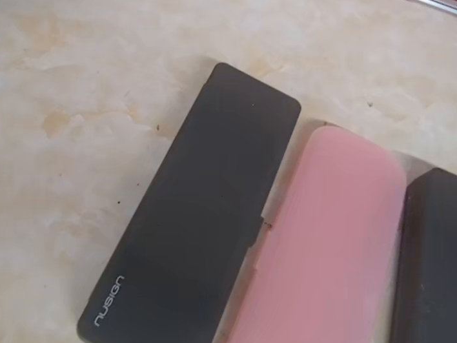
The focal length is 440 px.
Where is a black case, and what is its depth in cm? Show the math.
Position in the image: (162, 289)
Edges: (141, 199), (246, 250)
Apparent span = sqrt((246 - 141)^2 + (250 - 199)^2) = 117 px
True span: about 6.7 cm
Depth = focal length * true span / apparent span = 440 * 6.7 / 117 = 25.2 cm
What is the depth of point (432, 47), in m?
0.383
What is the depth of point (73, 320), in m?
0.244
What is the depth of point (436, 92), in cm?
36.2
